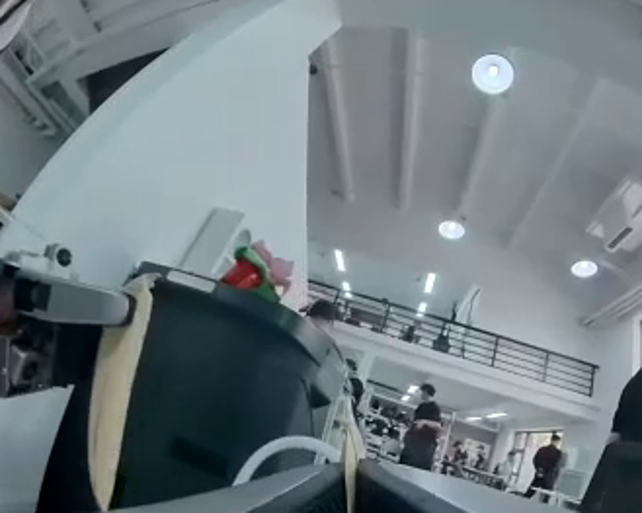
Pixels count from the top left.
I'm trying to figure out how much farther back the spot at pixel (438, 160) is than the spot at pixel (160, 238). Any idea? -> Around 5.32 m deeper.
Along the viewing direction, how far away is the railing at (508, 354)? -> Close to 5.62 m.
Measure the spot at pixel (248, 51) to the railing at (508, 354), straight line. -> It comes to 7.07 m.
